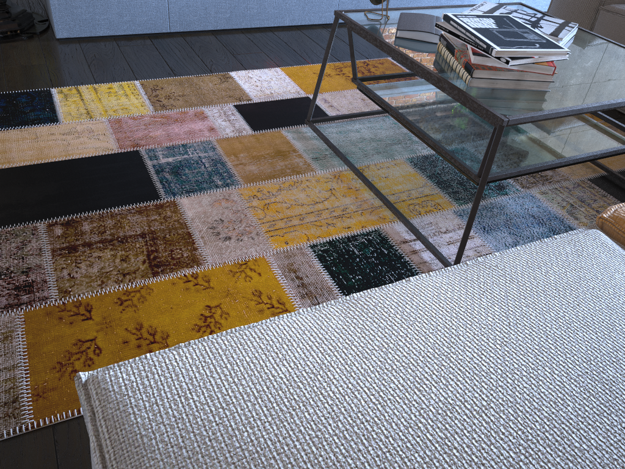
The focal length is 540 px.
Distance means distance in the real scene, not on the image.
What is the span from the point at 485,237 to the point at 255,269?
643 millimetres

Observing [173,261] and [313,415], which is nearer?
[313,415]

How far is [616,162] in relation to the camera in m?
1.90

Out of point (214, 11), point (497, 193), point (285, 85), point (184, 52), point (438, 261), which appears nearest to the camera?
point (438, 261)

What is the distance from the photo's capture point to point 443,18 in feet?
4.53

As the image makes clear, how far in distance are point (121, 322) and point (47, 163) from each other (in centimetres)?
69

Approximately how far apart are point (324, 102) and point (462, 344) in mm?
1550

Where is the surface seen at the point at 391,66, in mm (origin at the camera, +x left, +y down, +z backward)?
(-356, -771, -2438)

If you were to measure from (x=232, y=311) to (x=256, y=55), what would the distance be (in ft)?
5.19

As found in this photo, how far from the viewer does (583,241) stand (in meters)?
0.91

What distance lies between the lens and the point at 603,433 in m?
0.56

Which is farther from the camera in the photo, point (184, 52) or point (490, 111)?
point (184, 52)

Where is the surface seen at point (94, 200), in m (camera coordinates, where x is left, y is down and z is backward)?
(0.58, -0.10, -1.44)

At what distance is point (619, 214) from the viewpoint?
97cm

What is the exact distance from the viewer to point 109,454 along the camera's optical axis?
1.79 feet

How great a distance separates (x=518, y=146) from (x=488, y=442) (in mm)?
1144

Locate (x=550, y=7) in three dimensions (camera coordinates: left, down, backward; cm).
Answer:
(-109, -106, -249)

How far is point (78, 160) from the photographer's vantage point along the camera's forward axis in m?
1.59

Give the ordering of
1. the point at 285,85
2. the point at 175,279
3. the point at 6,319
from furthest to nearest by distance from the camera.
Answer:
the point at 285,85
the point at 175,279
the point at 6,319

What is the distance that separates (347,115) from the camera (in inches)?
76.4

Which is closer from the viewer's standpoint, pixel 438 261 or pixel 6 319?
pixel 6 319

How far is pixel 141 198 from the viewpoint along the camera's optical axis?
4.83 ft

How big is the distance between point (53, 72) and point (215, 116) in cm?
71
